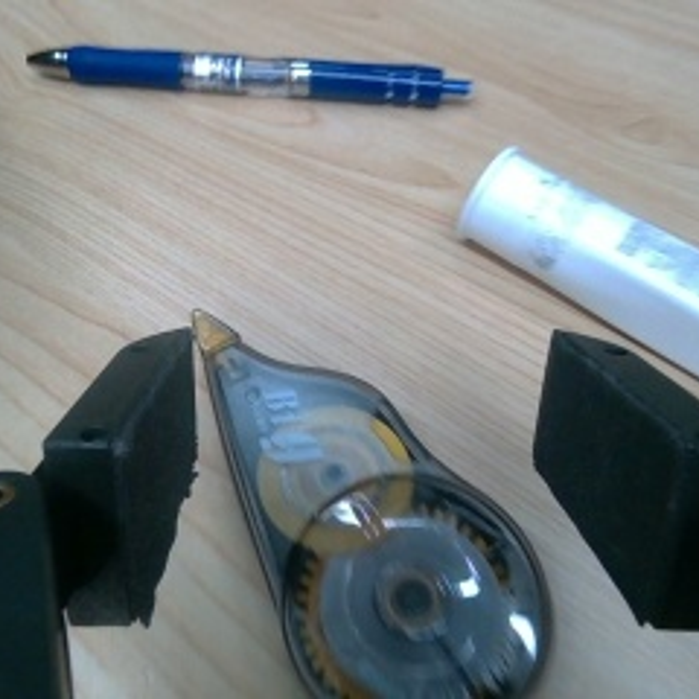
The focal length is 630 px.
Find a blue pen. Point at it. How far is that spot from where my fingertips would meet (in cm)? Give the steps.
Where the fingertips would meet: at (354, 397), depth ≈ 11.2 cm
Blue pen: at (249, 74), depth ≈ 20.6 cm
Ahead = object depth − fingertip depth = 20.6 − 11.2 = 9.4 cm
Right of the fingertips ≈ -2.7 cm
Down from the fingertips ≈ -9.9 cm
Distance = √(ahead² + right² + down²) = √(9.4² + (-2.7)² + (-9.9)²) = 13.9 cm
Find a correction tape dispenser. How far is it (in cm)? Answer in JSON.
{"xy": [374, 540], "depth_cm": 11.8}
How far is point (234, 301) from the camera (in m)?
0.166
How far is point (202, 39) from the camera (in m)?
0.229
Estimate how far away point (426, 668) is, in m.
0.108
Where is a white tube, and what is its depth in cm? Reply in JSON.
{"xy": [662, 283], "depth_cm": 14.3}
